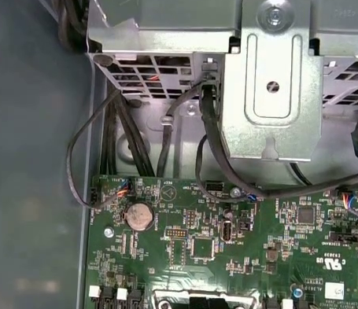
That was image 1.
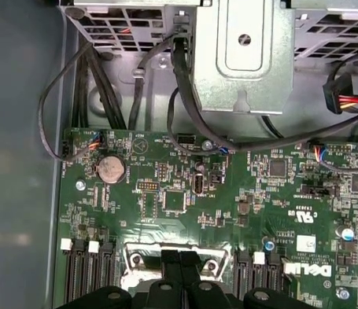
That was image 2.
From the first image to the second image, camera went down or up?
down
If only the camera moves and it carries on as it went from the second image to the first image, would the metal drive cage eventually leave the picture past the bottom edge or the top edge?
the bottom edge
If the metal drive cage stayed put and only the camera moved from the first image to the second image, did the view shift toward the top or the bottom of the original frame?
the bottom
